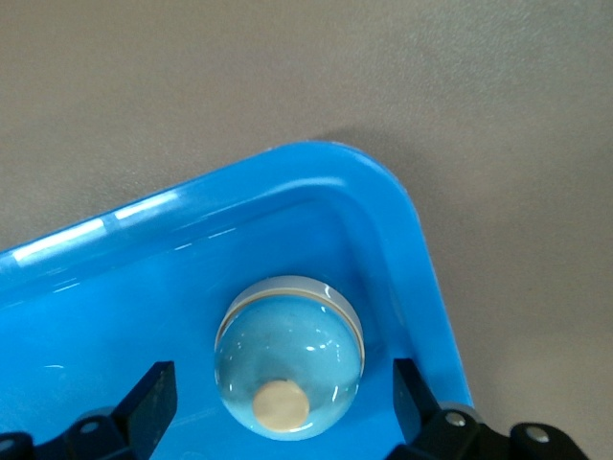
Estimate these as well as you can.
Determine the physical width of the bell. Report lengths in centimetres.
approx. 5.9 centimetres

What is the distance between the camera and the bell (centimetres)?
approx. 13.2 centimetres

